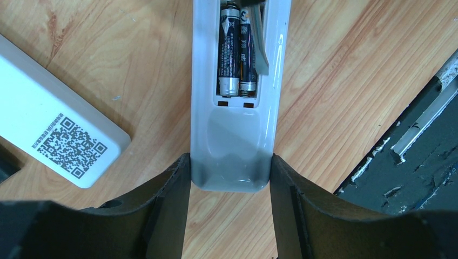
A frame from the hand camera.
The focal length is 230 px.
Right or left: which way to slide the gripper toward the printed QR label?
left
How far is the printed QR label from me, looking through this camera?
~12.2 cm
